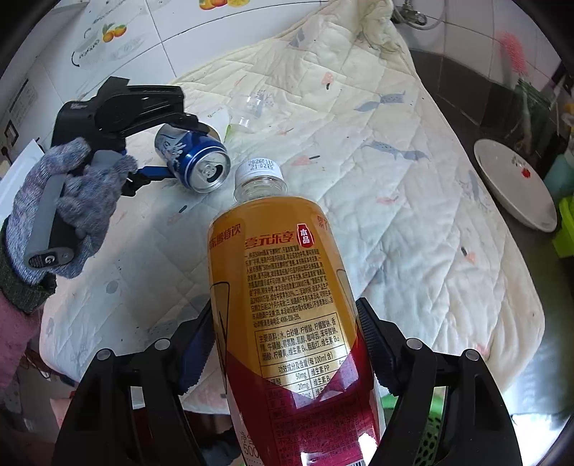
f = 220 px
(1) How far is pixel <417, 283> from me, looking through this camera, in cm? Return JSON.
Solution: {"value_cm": 16.2}
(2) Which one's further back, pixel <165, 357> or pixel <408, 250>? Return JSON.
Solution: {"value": "pixel <408, 250>"}
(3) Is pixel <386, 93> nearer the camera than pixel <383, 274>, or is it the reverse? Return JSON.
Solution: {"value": "pixel <383, 274>"}
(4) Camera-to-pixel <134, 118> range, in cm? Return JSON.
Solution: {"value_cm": 14.0}
